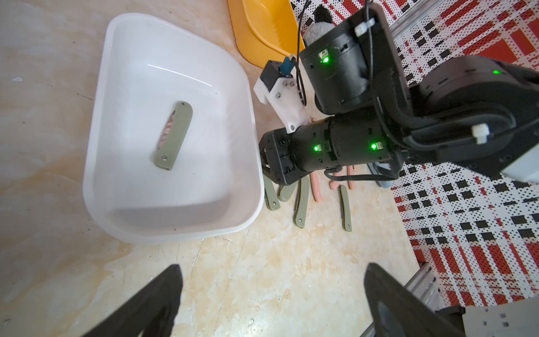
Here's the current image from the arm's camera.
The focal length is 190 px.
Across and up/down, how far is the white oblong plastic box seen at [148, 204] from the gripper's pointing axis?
Left: 13.9 centimeters, then down: 4.4 centimeters.
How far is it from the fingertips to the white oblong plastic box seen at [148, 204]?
Roughly 18.3 centimeters.
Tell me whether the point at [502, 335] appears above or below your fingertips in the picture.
Below.
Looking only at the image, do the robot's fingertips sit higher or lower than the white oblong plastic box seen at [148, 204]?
Lower.
